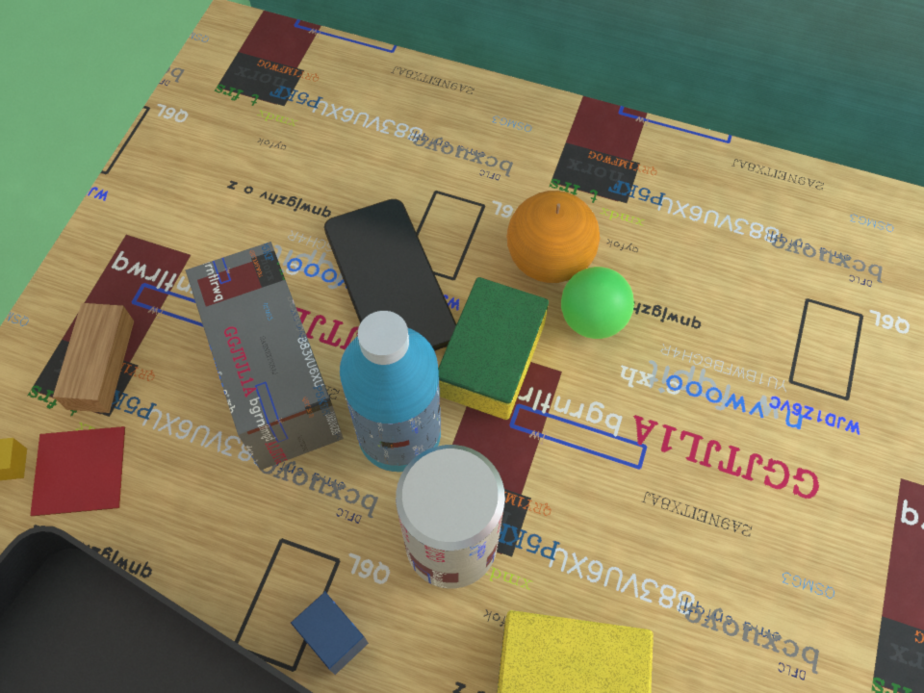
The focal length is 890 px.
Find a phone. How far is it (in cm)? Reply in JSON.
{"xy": [390, 269], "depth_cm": 73.9}
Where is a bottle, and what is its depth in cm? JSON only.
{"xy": [392, 391], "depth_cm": 55.6}
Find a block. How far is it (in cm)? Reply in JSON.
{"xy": [93, 358], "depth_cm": 68.2}
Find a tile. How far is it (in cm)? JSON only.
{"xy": [78, 471], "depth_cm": 66.7}
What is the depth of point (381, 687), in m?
0.603
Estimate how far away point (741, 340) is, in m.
0.720
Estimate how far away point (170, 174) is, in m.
0.790
